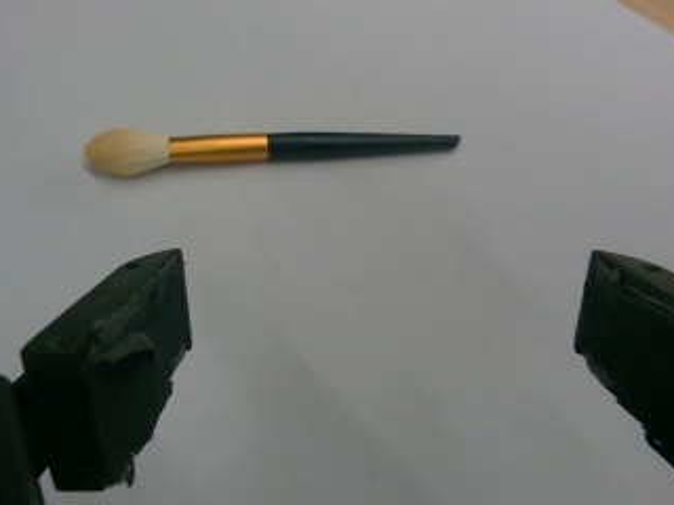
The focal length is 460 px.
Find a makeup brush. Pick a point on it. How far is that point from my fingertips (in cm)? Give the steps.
Where the fingertips would meet: at (374, 278), depth ~ 11.2 cm
Makeup brush: at (127, 152), depth ~ 20.4 cm
Ahead = object depth - fingertip depth = 20.4 - 11.2 = 9.2 cm
Right of the fingertips ~ -10.3 cm
Down from the fingertips ~ -5.1 cm
Straight-line distance = sqrt(ahead**2 + right**2 + down**2) = sqrt(9.2**2 + (-10.3)**2 + (-5.1)**2) = 14.7 cm
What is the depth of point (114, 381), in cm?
6.7
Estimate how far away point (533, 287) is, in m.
0.21
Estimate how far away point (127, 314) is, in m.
0.07
